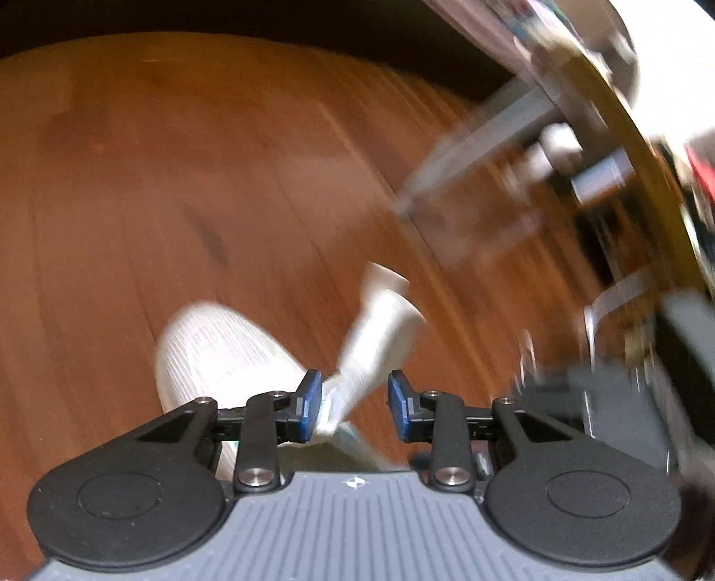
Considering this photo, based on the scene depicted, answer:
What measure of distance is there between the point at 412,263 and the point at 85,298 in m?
0.36

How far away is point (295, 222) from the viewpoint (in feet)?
1.11

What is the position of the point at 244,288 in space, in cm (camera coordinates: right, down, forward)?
(-9.4, -0.8, 27.8)

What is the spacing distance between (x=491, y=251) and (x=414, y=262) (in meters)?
0.22

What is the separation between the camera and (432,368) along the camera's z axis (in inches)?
14.17

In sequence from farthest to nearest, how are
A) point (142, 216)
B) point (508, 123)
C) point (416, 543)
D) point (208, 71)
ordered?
point (208, 71)
point (508, 123)
point (142, 216)
point (416, 543)

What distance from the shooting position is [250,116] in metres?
0.37

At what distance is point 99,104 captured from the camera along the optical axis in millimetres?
254

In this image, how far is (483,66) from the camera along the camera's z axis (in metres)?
0.88

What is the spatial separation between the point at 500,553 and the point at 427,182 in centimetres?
39.3

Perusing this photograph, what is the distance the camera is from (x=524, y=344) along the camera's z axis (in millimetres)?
497

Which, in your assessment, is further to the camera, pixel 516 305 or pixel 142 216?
pixel 516 305

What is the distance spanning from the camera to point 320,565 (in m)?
0.04

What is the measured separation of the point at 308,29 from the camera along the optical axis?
0.53 meters

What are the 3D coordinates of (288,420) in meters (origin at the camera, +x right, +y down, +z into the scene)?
(-0.018, 0.035, 0.089)

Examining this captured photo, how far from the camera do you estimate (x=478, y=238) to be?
1.800 ft

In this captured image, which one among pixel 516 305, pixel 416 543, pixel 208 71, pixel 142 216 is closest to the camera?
pixel 416 543

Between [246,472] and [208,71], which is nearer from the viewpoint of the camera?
[246,472]

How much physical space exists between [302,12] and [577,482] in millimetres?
752

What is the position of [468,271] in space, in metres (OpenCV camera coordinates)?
(0.172, -0.040, 0.482)

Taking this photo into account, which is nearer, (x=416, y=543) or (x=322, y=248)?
(x=416, y=543)

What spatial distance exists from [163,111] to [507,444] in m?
0.43

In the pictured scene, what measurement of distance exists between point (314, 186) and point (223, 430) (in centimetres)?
33.9
